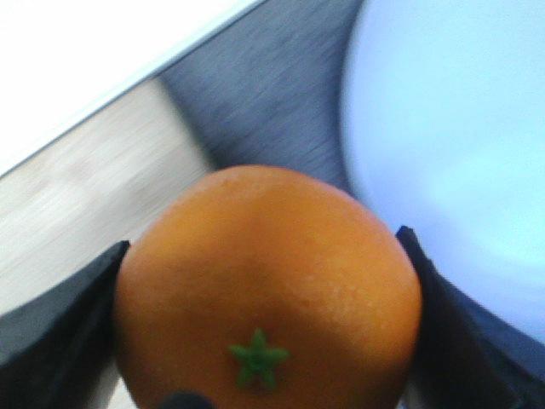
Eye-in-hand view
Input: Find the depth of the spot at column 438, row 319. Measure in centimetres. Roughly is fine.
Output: 9 cm from the camera.
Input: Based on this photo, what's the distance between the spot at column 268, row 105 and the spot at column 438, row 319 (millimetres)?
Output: It's about 150 mm.
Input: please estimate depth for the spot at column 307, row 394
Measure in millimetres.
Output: Its depth is about 75 mm.
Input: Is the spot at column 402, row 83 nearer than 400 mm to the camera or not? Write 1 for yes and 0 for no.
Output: 1
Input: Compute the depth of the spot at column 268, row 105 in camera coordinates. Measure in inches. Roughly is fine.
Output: Somewhere near 9 in.
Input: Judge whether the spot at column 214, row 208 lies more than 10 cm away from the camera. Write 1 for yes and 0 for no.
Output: 0
